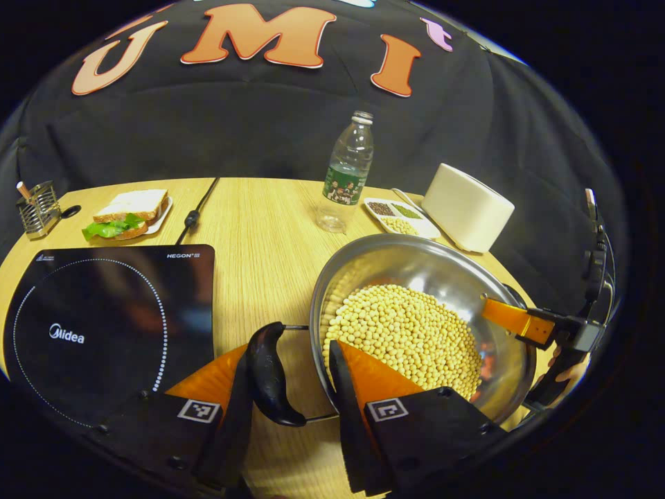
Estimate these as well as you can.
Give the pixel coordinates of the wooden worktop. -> [258, 229]
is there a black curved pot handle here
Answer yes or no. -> Yes.
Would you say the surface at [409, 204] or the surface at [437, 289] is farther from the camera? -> The surface at [409, 204].
